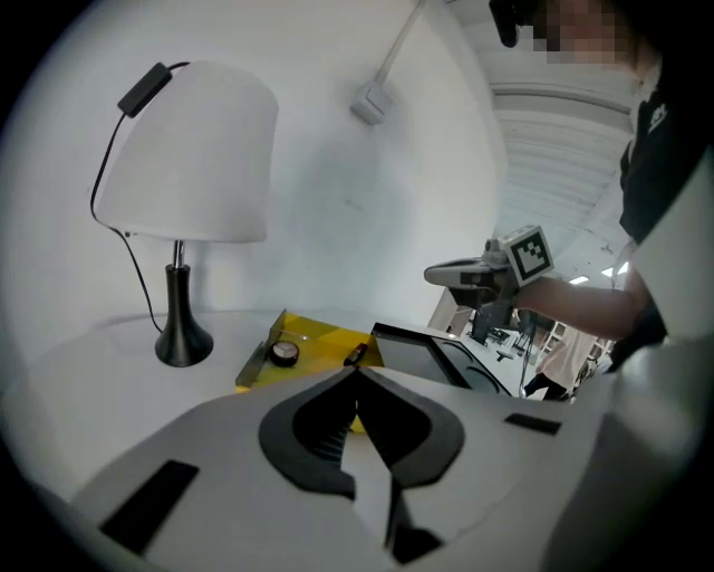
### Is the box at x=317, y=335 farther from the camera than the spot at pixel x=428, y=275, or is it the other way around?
The box at x=317, y=335

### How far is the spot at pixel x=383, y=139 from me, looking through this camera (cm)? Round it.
About 39 cm

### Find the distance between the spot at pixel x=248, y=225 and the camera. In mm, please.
About 152 mm

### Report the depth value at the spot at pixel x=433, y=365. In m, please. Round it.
About 0.29 m

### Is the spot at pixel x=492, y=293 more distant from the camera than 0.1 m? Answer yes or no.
Yes

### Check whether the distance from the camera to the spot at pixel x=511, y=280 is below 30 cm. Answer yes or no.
Yes

